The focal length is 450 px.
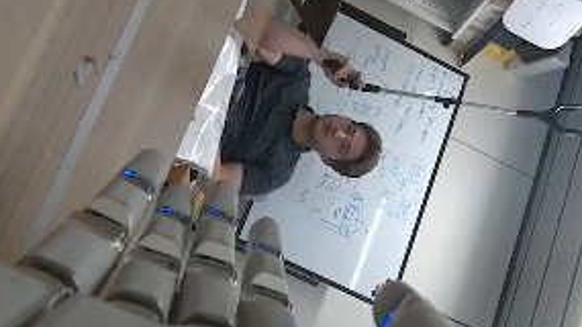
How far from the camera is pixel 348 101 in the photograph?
206.5 centimetres

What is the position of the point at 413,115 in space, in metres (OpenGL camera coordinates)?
(0.558, 0.191, -2.089)

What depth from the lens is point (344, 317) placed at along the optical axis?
2.019 m

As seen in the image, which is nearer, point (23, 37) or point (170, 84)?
point (23, 37)

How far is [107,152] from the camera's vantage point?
324 mm

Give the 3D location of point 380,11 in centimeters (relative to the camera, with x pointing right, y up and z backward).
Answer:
(44.1, 67.3, -230.9)

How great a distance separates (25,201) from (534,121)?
254.1 cm

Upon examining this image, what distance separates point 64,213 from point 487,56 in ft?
8.009

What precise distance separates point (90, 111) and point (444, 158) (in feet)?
7.143

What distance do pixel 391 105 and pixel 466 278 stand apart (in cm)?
87.0

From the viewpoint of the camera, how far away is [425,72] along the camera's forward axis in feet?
6.987

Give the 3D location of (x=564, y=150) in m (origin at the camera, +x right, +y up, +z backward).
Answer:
(1.306, 0.048, -2.168)

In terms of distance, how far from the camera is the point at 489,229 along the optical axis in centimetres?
222.3

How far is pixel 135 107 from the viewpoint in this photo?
1.148ft

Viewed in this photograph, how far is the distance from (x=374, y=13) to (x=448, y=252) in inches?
44.86

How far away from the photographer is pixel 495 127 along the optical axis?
7.616 feet

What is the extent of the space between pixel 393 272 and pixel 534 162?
38.45 inches

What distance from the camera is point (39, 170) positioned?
9.44 inches

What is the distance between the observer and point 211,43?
51.0cm
